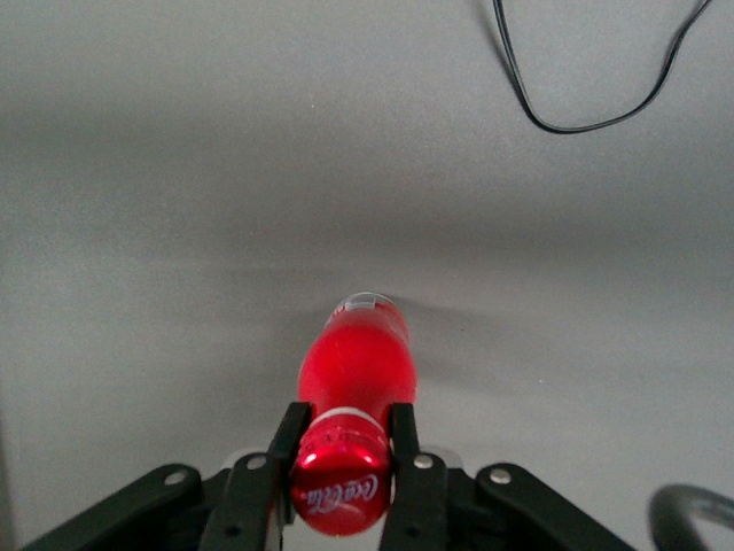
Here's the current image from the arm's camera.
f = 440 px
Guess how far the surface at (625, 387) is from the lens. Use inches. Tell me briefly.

Depth: 11.6 inches.

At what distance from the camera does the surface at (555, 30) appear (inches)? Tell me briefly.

The camera is 10.7 inches from the surface at (555, 30).

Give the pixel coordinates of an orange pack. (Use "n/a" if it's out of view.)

n/a

